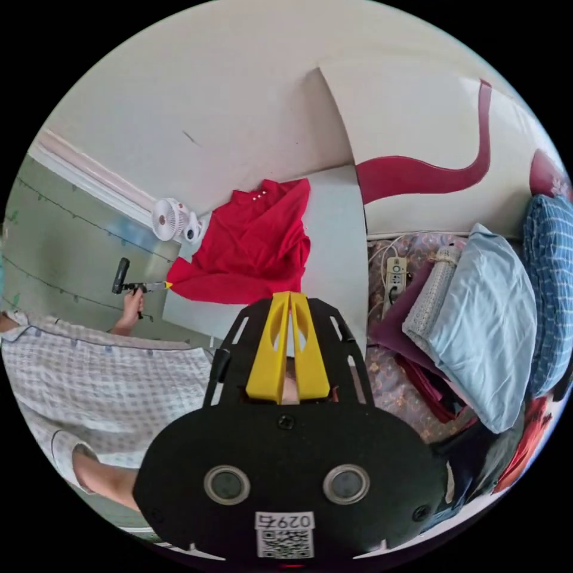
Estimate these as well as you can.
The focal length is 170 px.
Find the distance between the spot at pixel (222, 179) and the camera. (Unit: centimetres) 56.6 cm
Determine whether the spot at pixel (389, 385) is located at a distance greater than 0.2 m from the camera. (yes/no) Yes
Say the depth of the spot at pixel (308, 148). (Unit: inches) 16.4 in
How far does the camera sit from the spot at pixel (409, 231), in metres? 0.532 m
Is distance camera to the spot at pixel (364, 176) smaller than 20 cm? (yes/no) No
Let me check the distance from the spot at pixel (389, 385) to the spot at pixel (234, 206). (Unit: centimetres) 88.7 cm
